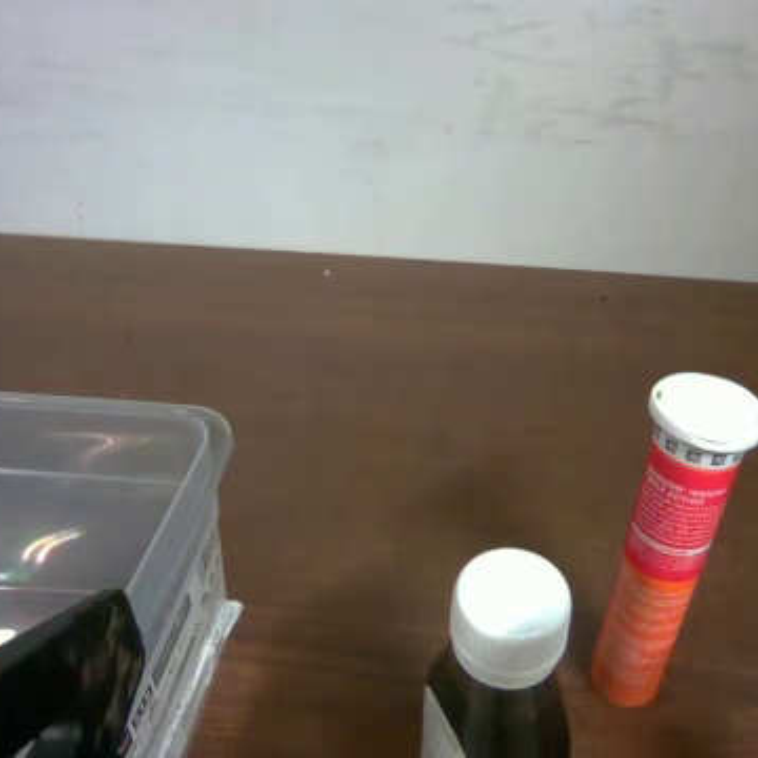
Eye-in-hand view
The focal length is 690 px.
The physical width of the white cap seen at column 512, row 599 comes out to 3 cm.
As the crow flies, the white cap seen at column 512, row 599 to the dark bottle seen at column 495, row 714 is 3 cm.
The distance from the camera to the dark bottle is 17 cm.
